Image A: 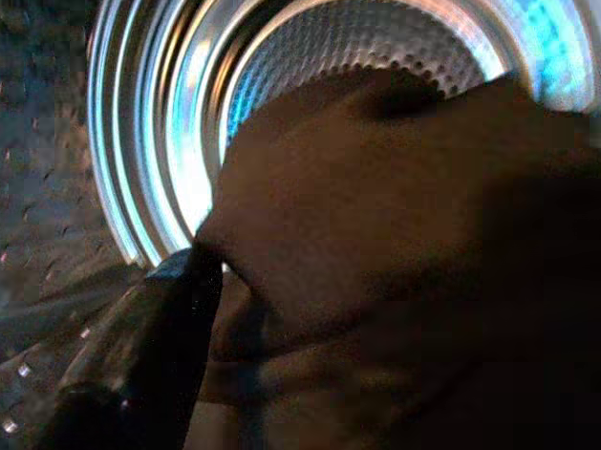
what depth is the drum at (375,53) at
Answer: ~16.3 in.
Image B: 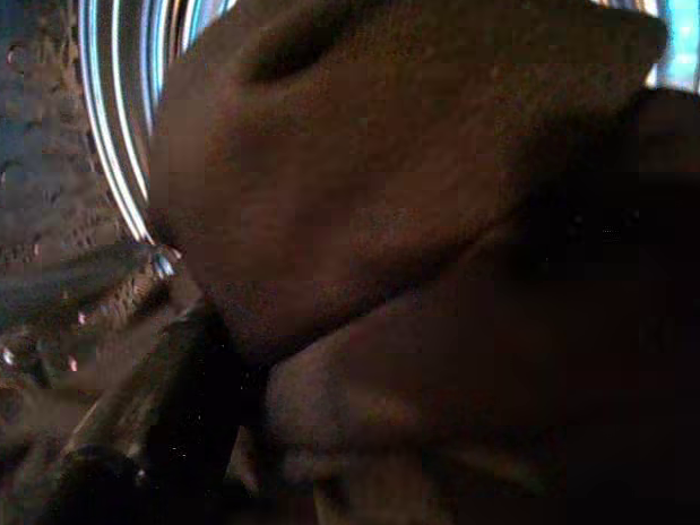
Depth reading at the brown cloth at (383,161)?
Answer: ~2.4 in.
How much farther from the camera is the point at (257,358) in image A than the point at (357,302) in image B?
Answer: 0.9 in.
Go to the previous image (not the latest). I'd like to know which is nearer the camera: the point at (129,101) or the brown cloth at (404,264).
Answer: The brown cloth at (404,264).
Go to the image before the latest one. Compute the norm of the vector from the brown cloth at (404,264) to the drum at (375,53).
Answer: ~15.5 in.
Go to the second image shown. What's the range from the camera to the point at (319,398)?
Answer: ~2.8 in.
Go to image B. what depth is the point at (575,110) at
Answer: ~2.4 in.
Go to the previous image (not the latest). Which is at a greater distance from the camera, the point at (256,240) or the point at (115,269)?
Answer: The point at (115,269).
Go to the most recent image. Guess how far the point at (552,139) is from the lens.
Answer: ~2.4 in.
